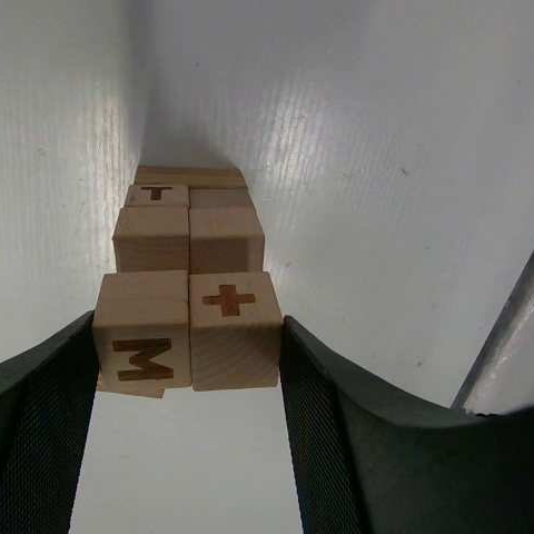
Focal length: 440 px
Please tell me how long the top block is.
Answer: 41 mm, roughly.
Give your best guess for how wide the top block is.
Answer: That'd be about 29 mm.
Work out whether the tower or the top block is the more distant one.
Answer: The tower sits farther back.
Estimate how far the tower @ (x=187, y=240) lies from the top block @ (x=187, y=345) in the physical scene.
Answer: Best guess: 49 mm.
